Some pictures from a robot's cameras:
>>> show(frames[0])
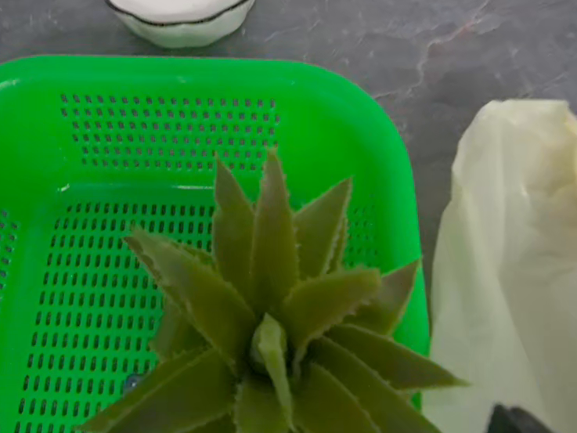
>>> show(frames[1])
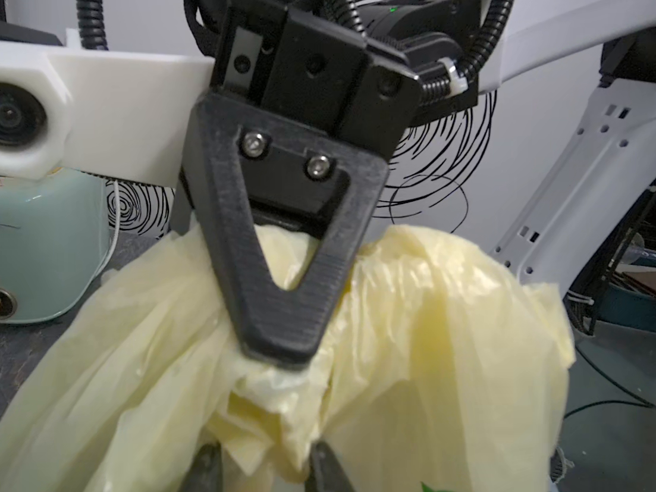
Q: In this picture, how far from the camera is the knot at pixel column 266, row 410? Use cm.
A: 8.2 centimeters
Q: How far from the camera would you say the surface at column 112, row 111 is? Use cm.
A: 12.7 centimeters
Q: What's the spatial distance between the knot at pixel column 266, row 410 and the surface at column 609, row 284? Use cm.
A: 77.9 centimeters
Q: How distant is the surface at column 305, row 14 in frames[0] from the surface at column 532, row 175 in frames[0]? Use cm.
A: 21.0 centimeters
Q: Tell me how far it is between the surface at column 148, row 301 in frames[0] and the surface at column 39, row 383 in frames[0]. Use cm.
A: 7.8 centimeters
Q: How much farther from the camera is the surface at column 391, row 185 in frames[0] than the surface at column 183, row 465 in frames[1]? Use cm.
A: 19.7 centimeters
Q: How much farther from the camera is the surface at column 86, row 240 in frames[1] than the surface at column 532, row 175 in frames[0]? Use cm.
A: 16.4 centimeters
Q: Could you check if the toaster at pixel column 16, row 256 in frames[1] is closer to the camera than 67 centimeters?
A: yes
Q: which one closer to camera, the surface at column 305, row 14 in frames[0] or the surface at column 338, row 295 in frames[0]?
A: the surface at column 338, row 295 in frames[0]
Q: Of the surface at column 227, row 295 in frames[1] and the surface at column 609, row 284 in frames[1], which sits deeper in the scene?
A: the surface at column 609, row 284 in frames[1]
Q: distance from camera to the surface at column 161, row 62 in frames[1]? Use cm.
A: 12.8 centimeters
